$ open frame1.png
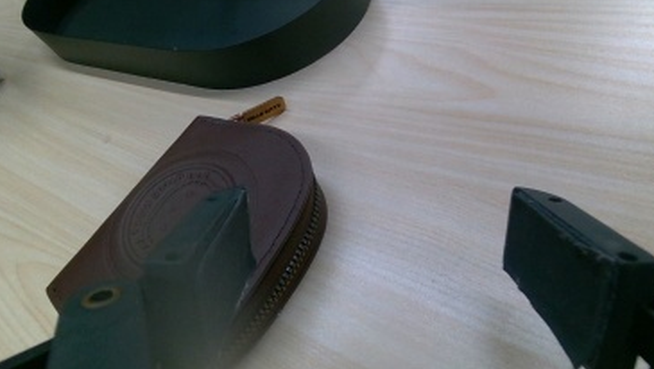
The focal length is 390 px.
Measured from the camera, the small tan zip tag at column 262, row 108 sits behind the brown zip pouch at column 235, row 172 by 4.5 cm.
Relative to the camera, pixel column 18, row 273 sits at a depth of 20.3 cm.
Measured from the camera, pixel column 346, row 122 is 19.5 cm away.
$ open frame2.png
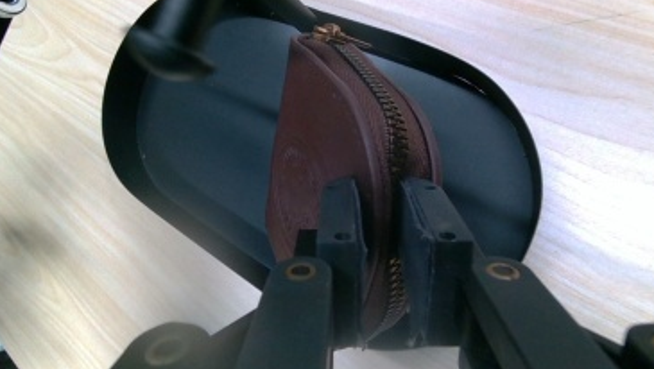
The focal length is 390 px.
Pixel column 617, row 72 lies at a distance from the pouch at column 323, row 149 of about 14.8 cm.
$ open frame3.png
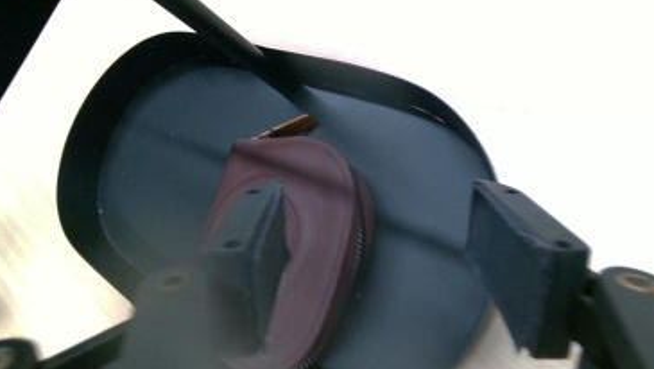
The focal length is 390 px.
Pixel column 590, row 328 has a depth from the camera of 6.6 cm.
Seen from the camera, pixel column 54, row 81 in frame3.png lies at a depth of 38.1 cm.
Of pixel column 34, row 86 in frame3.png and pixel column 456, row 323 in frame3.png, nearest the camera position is pixel column 456, row 323 in frame3.png.
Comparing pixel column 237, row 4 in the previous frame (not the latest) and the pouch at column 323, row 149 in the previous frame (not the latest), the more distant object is pixel column 237, row 4 in the previous frame (not the latest).
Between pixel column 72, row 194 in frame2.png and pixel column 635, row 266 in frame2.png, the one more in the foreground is pixel column 635, row 266 in frame2.png.
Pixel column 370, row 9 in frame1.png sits 24.0 cm from the camera.
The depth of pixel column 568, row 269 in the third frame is 6.7 cm.
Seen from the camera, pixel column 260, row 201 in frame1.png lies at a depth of 15.0 cm.
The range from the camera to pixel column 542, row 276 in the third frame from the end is 8.3 cm.
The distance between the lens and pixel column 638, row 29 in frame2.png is 17.3 cm.
